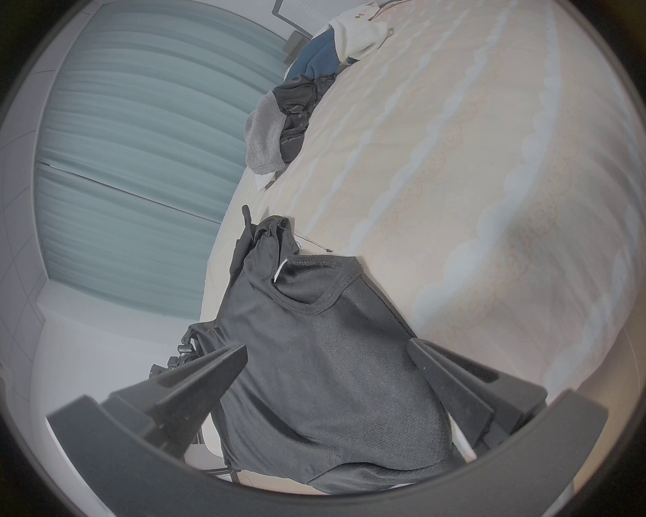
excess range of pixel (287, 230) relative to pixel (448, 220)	15 cm
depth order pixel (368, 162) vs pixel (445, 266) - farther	pixel (368, 162)
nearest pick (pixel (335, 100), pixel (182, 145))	pixel (335, 100)
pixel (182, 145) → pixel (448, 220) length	173 cm
